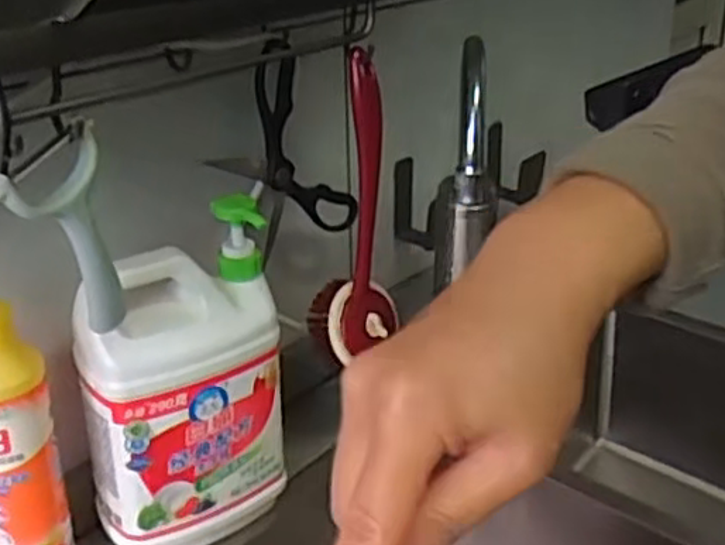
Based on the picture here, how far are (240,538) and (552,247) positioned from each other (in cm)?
49.4

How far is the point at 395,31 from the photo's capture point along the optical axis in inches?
33.60

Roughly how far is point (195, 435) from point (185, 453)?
0.015 m

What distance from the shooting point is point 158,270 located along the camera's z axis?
0.607 m

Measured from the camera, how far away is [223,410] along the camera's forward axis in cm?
64.2

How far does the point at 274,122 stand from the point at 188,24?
19.7cm

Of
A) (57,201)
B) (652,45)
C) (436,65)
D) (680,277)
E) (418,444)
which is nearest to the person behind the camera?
(418,444)

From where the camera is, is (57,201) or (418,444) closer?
(418,444)

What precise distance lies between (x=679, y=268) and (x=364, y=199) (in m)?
0.442

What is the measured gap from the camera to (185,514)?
65.8cm

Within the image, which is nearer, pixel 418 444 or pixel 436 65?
pixel 418 444

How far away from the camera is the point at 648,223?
11.92 inches

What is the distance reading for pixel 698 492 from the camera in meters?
1.024

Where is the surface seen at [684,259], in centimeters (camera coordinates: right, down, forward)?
(11.6, -0.5, 31.3)

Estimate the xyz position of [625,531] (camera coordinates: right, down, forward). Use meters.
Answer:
(0.231, 0.226, 0.777)

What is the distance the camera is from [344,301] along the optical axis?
732mm

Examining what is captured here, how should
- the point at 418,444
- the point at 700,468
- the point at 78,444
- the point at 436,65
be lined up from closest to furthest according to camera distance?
the point at 418,444
the point at 78,444
the point at 436,65
the point at 700,468

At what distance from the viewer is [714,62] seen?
1.182 ft

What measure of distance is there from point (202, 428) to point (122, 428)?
58mm

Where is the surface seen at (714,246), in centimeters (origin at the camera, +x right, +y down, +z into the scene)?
(12.8, -1.0, 31.4)

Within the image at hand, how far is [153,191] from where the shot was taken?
0.719 metres

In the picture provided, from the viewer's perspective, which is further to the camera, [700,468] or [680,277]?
[700,468]

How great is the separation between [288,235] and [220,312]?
217 mm
